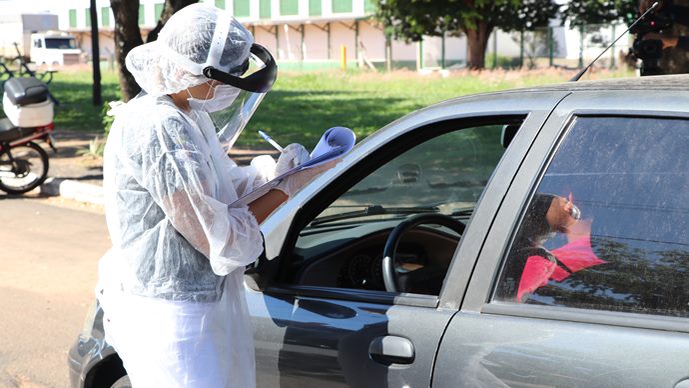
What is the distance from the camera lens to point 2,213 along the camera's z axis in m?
20.7

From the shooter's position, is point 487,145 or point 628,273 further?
point 487,145

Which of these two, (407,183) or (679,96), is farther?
(407,183)

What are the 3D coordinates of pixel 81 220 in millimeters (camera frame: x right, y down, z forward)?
(-2694, 271, 19766)

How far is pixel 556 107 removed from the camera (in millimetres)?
5215

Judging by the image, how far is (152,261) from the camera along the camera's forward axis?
5.57m

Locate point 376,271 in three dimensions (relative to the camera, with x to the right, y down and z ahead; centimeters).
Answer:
(12, 28, 708)

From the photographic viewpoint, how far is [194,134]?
18.1ft

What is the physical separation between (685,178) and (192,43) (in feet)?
4.99

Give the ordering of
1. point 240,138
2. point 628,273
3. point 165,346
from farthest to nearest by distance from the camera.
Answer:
point 240,138 > point 165,346 > point 628,273

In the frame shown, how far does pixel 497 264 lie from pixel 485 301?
0.34 feet

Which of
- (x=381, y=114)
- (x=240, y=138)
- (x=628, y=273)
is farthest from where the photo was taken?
(x=381, y=114)

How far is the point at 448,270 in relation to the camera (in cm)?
538

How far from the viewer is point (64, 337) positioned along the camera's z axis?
12.1 metres

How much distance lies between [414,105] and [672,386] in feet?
129

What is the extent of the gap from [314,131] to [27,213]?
13.7m

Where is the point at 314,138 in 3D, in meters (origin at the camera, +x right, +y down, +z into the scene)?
(-0.50, -0.90, 31.44)

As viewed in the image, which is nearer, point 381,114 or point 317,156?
point 317,156

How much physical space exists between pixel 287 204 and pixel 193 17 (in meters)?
1.28

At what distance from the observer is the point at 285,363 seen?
596cm

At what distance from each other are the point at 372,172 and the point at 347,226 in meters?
0.90

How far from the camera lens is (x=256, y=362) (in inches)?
241

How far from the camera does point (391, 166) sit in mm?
6832
